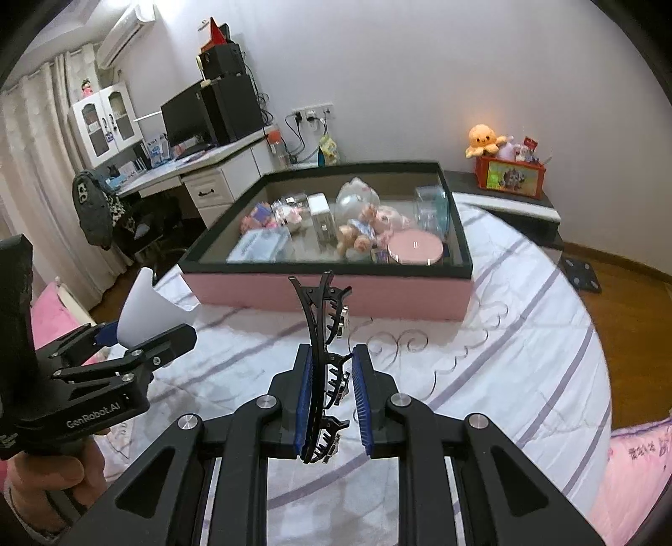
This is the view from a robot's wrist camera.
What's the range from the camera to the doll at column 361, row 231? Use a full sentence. The z-distance from the camera to the doll at column 361, row 231 is 0.249 m.
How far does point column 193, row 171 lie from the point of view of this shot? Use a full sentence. Point column 193, row 171 has a depth from the camera of 1.069 m.
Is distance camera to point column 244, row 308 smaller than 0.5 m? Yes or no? yes
